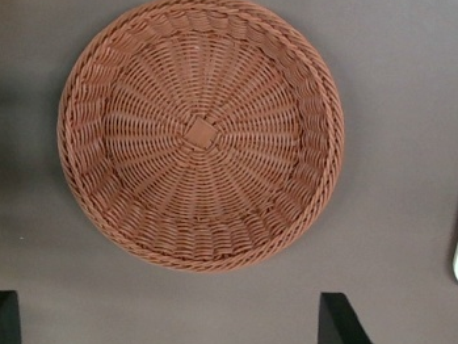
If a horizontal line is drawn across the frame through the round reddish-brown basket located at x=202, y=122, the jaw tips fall below it.
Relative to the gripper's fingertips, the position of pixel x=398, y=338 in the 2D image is lower.
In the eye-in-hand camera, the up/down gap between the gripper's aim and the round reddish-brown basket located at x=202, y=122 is 0.002 metres up.
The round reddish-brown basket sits 0.555 metres from the camera.
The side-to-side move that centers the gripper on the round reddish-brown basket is 0.006 metres to the right.
